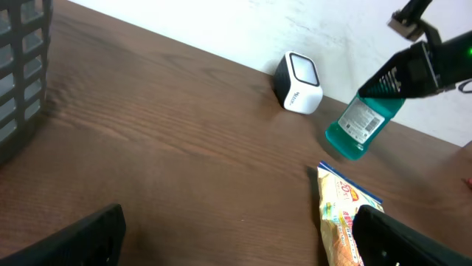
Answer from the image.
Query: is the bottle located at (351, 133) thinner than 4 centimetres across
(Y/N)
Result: N
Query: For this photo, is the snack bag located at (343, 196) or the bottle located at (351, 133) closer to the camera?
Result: The snack bag is the nearer one.
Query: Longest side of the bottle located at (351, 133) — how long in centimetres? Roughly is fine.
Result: I'd put the bottle located at (351, 133) at 11 centimetres.
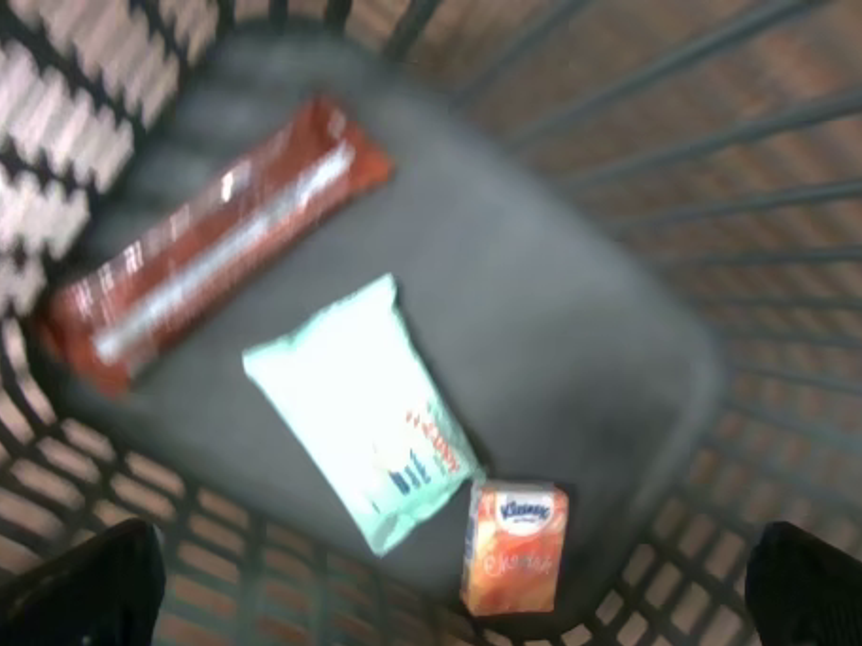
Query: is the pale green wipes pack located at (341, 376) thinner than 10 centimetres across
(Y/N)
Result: Y
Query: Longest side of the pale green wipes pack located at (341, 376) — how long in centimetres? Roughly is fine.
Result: I'd put the pale green wipes pack located at (341, 376) at 12 centimetres.
